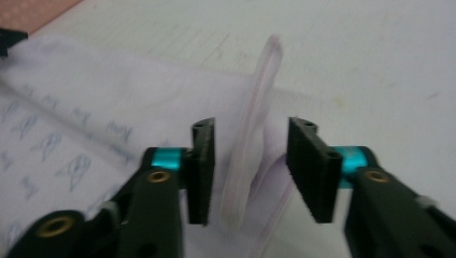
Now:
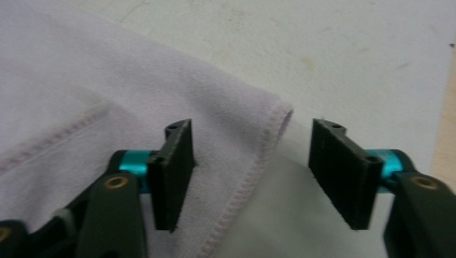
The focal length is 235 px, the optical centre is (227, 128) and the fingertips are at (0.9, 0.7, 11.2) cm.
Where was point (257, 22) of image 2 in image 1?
[293, 70]
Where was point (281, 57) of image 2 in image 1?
[314, 99]
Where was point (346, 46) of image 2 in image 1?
[374, 83]
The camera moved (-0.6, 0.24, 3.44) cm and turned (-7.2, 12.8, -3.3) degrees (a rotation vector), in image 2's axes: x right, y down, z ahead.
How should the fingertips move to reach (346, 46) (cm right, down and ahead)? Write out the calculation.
Match in image 1: (374, 83)
Lens distortion: small
Without the rotation = (374, 83) rotated by (7.2, -12.8, 3.3) degrees = (315, 64)
Shift in x = 315 - 346 = -31 px
Pixels from centre = 315 - 227 = 88 px
Depth = (focal length × move right - pixels from centre × move ahead) / shift = (235 × (-0.6) - 88 × 3.44) / (-31) = (-141 - 302.72) / (-31) = -443.72 / (-31) = 14.3 cm
Right of the camera = (x - centre x) × depth / focal length = (346 - 227) × 14.3 / 235 = 7.2 cm
Down from the camera = (y - centre y) × depth / focal length = (46 - 128) × 14.3 / 235 = -5.0 cm
From the fingertips = (right, down, depth) - fingertips = (7.2, -5.0, 14.3) - (0.9, 0.7, 11.2) = (6.3, -5.7, 3.1) cm
Between the fingers? no
